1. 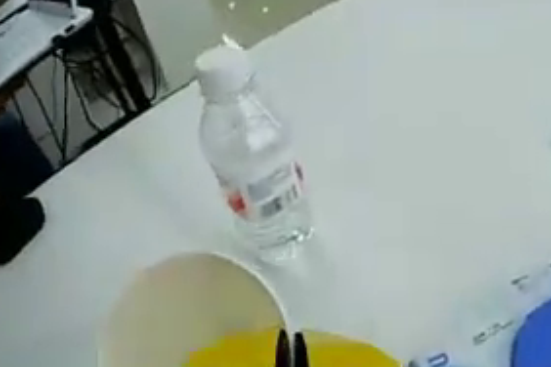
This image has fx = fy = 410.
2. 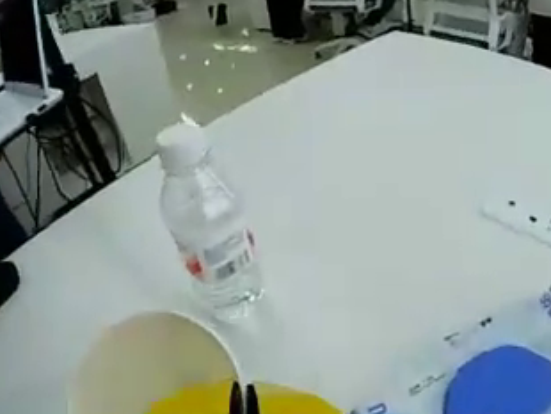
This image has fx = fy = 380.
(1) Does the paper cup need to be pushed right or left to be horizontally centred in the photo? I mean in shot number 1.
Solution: right
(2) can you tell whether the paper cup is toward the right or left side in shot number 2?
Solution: left
